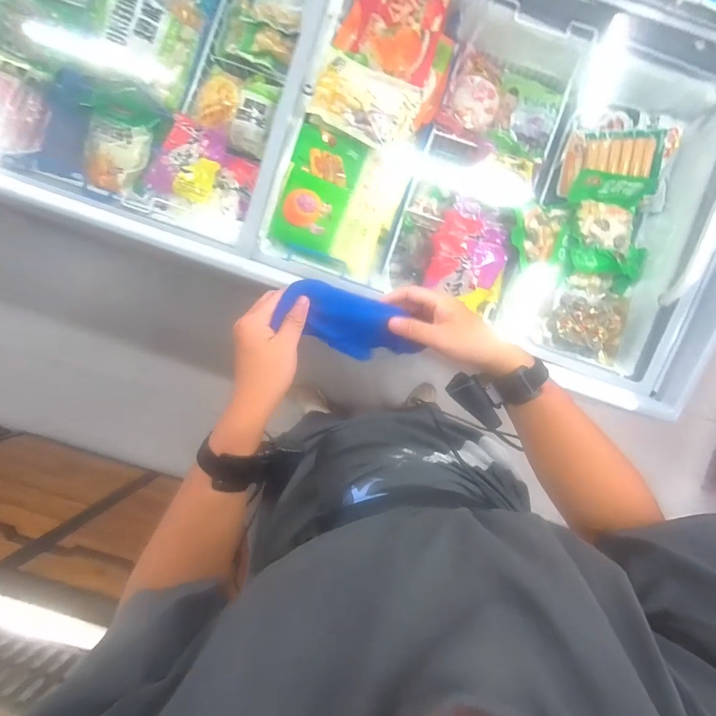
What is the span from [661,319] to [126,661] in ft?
3.371

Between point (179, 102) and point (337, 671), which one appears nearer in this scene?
point (337, 671)

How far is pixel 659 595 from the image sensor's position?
0.933 feet

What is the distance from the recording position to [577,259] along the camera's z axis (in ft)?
2.872

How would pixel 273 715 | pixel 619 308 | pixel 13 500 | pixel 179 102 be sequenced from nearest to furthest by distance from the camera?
pixel 273 715 → pixel 619 308 → pixel 179 102 → pixel 13 500

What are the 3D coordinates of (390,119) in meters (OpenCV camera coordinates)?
(0.073, -0.535, 0.820)

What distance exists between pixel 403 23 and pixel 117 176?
77.1cm

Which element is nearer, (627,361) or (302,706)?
(302,706)

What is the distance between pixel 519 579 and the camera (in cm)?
22.4

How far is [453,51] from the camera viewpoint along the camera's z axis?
87.9cm

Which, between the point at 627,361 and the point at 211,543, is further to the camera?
the point at 627,361

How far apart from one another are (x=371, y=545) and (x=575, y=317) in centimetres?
76.5

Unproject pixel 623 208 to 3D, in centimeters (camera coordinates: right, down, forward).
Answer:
(64.7, -36.4, 89.0)

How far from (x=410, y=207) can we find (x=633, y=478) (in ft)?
2.471

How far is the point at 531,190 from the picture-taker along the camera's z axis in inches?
35.07

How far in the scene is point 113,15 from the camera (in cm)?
85.2

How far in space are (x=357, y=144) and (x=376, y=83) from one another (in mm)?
137

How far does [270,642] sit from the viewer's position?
21.2 centimetres

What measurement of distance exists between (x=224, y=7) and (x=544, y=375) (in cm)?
115.6

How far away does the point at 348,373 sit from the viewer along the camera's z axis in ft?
5.147

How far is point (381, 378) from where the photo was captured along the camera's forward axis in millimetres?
1587

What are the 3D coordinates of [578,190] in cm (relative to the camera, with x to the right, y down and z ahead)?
(50.7, -38.4, 84.0)

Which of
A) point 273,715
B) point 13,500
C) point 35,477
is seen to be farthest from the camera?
point 35,477
